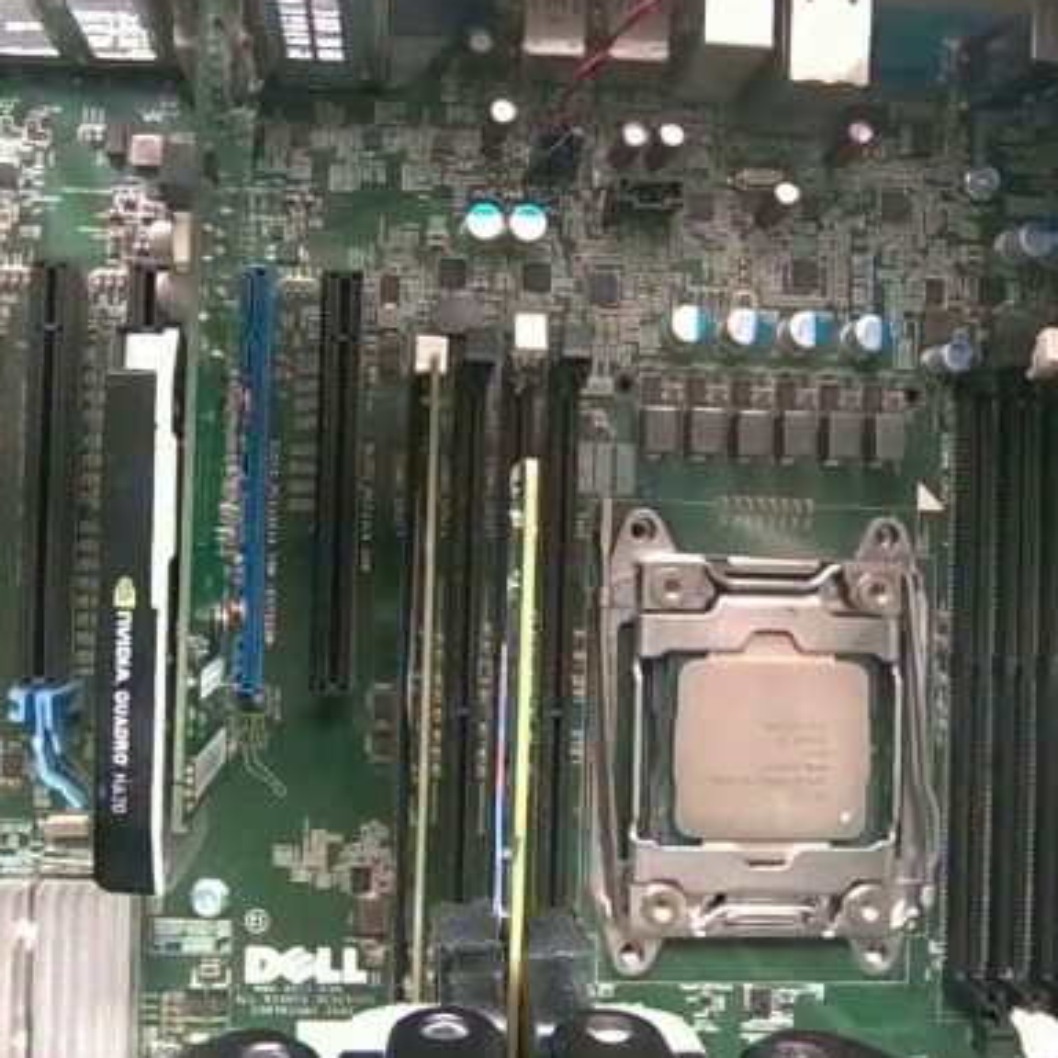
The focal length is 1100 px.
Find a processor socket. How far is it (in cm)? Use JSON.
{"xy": [772, 742], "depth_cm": 23.8}
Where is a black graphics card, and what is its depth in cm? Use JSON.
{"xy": [133, 607], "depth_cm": 16.9}
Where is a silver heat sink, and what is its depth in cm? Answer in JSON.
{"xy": [28, 973], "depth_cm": 22.5}
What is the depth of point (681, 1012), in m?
0.244
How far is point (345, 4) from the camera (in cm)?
20.6
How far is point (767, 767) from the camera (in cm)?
23.8
